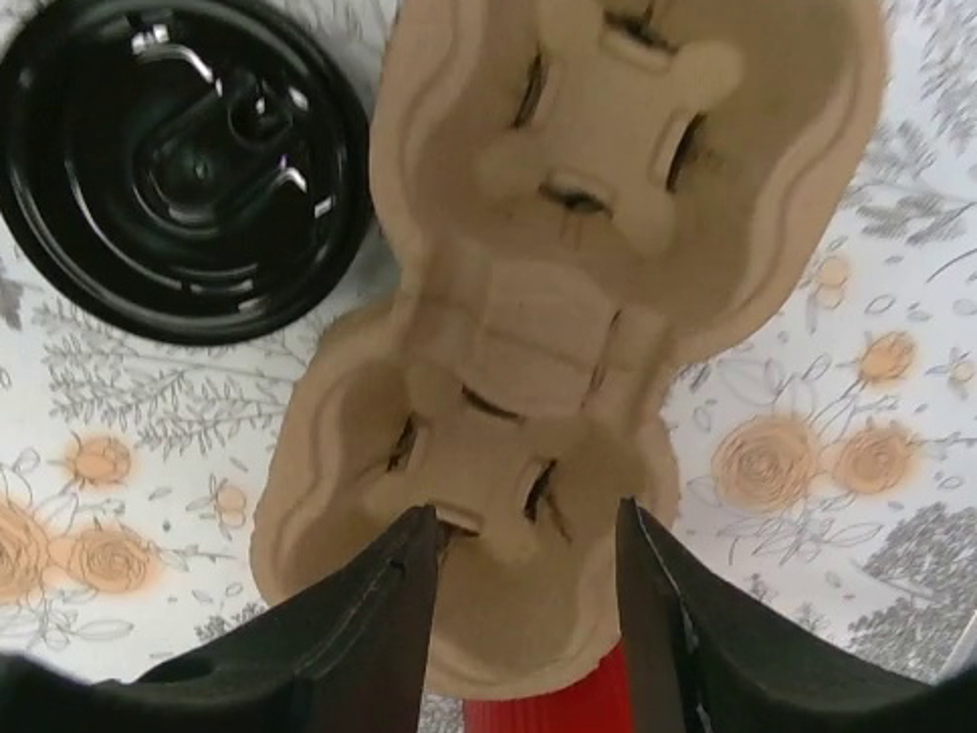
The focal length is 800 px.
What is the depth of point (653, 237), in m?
0.220
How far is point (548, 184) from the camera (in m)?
0.216
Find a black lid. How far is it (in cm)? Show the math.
Location: (176, 138)
Opposite edges: (52, 283), (304, 31)
Size in pixels = sqrt((304 - 52)^2 + (283 - 31)^2) = 356 px
Real size ≈ 8.9 cm
Depth = focal length * real size / size in pixels = 800 * 8.9 / 356 = 20.0 cm
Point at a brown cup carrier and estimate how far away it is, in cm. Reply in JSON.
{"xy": [624, 120], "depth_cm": 20.9}
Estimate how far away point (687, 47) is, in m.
0.204
